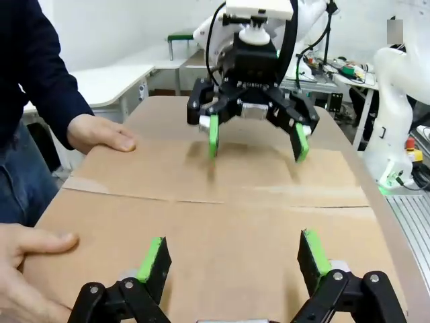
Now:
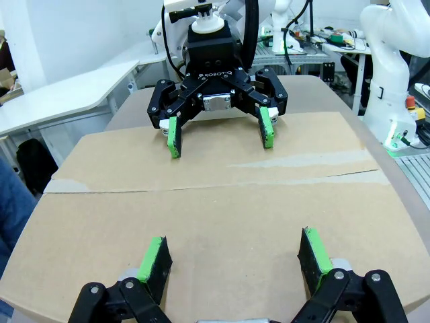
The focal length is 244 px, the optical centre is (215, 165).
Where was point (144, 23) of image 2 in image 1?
[162, 28]
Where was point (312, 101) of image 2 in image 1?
[317, 133]
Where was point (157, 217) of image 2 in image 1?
[174, 225]
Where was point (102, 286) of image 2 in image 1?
on the gripper
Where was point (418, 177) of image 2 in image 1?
[407, 216]
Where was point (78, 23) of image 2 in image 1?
[100, 17]
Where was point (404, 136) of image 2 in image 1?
[399, 176]
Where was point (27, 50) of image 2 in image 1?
hidden
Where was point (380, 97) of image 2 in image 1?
[381, 137]
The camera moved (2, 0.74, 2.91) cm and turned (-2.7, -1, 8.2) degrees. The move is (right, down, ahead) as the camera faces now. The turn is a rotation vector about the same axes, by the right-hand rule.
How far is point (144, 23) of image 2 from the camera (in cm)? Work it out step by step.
In image 1: (162, 28)
Lens distortion: too large to triangulate
Depth by eye ≈ 250.4 cm
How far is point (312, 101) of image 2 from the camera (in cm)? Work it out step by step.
In image 1: (317, 133)
Lens distortion: too large to triangulate
Depth by eye ≈ 53.9 cm
